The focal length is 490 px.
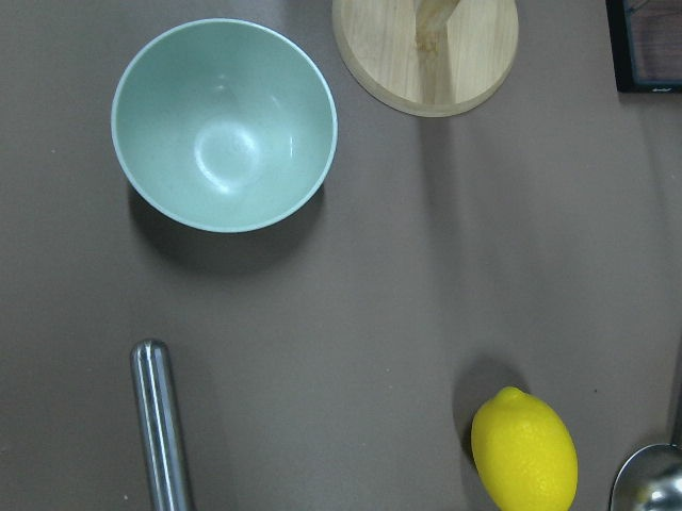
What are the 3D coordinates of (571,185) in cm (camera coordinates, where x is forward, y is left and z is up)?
(39.4, -18.3, 5.5)

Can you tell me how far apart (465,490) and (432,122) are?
274 millimetres

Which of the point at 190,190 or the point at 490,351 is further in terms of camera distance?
the point at 490,351

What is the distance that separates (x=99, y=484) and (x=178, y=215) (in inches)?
7.28

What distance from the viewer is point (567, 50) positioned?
40.6cm

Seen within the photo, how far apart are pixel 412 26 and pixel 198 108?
17.3 centimetres

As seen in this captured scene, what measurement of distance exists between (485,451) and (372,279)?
137 mm

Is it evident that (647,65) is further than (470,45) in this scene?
Yes

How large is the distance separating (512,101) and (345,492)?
0.321 meters

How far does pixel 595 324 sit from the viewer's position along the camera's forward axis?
385 mm

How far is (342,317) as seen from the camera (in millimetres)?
355

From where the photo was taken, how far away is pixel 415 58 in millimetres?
373

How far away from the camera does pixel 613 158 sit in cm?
40.3

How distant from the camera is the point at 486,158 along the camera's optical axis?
1.263ft

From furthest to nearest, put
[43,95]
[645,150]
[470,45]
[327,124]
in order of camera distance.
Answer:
1. [645,150]
2. [470,45]
3. [43,95]
4. [327,124]

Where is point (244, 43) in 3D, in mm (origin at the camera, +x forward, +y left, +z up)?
(318, 63, 136)

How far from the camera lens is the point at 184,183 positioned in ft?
1.094

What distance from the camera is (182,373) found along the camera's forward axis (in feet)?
1.095

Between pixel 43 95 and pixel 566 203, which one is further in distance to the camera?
pixel 566 203

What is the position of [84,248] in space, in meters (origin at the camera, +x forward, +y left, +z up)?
(0.332, 0.174, 0.004)

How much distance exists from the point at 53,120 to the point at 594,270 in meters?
0.414

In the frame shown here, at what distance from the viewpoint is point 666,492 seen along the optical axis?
360mm

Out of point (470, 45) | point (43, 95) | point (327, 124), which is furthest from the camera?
point (470, 45)
